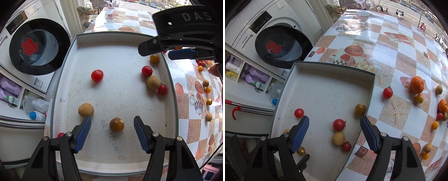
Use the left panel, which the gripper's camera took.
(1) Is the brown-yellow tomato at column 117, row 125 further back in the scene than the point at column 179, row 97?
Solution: No
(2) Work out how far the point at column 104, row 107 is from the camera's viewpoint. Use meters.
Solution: 0.148m
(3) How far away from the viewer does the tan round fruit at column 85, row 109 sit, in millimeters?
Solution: 125mm
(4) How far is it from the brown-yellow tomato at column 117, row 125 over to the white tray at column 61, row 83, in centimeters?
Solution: 12.6cm
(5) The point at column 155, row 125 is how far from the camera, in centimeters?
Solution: 13.6cm
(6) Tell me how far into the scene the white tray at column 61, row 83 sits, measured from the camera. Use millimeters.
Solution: 144mm
